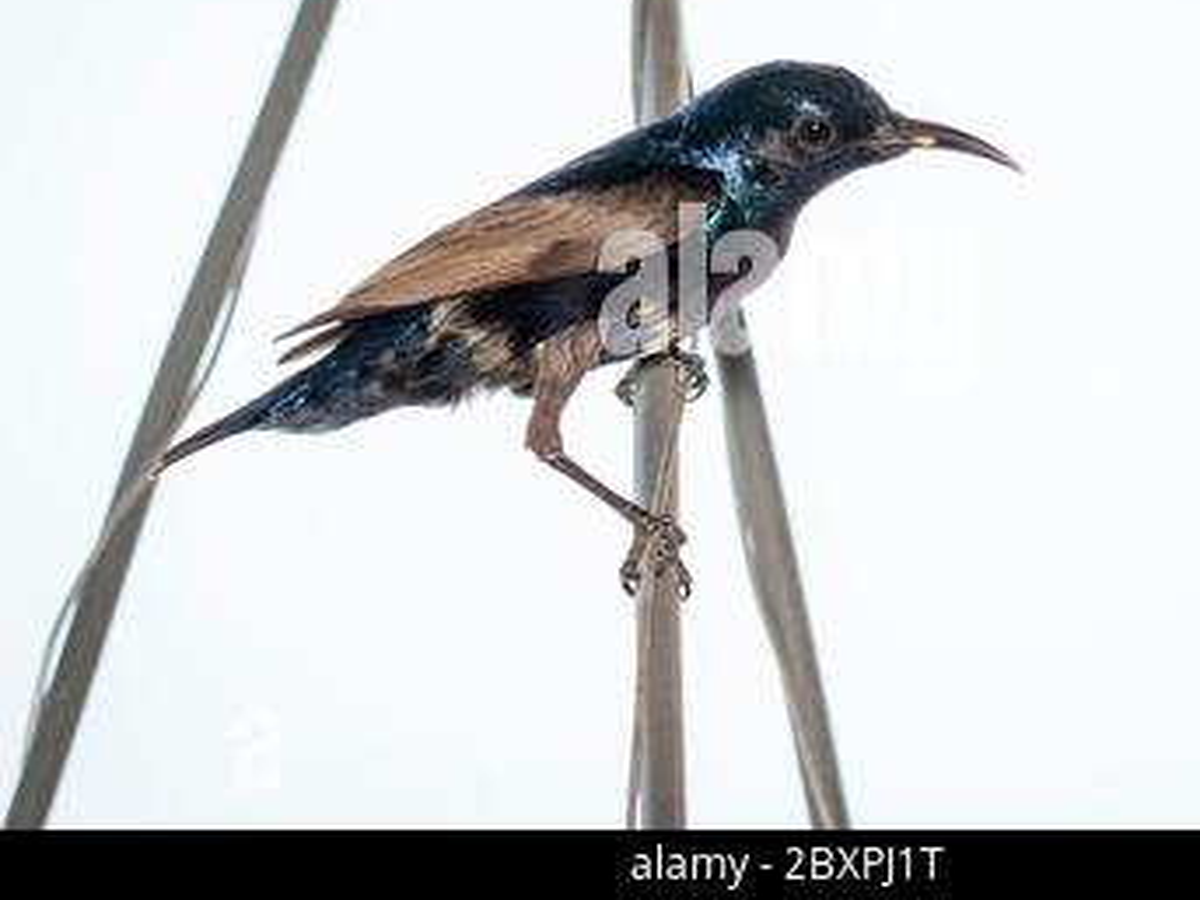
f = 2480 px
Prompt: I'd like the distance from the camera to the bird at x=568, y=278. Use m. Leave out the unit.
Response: 0.275

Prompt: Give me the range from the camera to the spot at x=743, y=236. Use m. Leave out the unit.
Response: 0.281

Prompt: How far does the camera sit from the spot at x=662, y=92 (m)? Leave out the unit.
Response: 0.268

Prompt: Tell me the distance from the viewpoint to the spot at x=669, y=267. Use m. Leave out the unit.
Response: 0.279

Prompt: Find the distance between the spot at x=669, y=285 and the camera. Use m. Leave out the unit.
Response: 0.278

